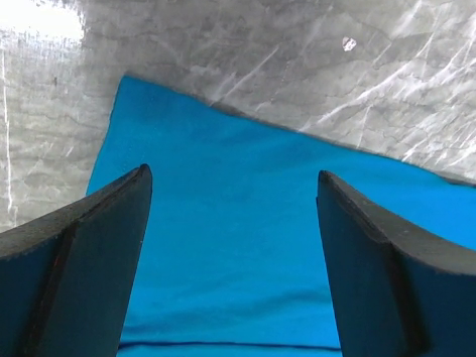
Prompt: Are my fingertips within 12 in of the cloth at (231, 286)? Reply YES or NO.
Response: YES

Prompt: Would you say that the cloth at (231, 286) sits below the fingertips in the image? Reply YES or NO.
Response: YES

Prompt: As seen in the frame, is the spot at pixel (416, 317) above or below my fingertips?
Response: below

